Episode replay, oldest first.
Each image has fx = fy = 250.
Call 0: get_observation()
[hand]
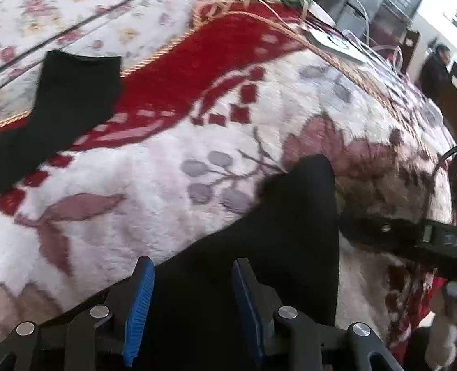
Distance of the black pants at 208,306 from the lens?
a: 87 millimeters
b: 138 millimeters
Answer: b
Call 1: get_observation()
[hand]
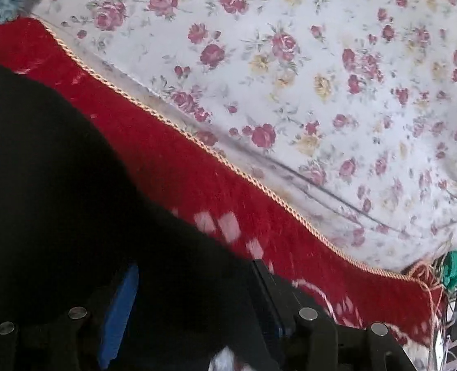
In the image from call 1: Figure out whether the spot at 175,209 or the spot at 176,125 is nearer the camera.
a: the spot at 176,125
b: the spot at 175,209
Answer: b
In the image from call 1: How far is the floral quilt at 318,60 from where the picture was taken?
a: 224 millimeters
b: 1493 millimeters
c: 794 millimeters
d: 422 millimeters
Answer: a
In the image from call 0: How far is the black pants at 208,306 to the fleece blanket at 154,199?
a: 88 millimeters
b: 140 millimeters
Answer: a
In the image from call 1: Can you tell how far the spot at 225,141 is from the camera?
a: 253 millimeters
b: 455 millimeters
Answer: a
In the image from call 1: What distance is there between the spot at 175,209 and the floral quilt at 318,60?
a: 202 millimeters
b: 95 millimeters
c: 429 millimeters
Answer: a
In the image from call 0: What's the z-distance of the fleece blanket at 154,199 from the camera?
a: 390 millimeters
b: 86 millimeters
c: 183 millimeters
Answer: c
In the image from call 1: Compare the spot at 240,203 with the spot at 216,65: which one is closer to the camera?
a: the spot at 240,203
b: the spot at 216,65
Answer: b
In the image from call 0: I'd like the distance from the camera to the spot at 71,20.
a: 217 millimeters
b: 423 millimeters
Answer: a
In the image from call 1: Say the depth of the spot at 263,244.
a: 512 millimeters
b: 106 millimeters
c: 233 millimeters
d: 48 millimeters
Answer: c
